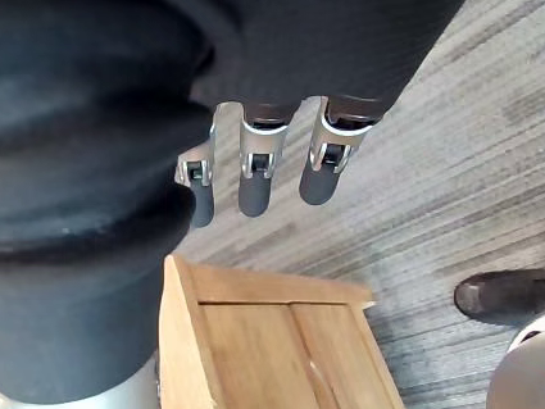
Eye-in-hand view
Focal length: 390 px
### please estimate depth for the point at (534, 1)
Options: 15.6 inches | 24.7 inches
24.7 inches

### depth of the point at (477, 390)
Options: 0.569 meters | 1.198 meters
0.569 meters

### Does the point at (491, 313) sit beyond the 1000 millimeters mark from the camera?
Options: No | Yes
No

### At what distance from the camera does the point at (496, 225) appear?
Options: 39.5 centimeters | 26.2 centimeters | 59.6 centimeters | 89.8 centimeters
59.6 centimeters

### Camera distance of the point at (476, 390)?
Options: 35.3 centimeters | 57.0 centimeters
57.0 centimeters

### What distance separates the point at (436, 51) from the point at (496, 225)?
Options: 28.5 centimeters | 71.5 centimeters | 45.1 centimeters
28.5 centimeters

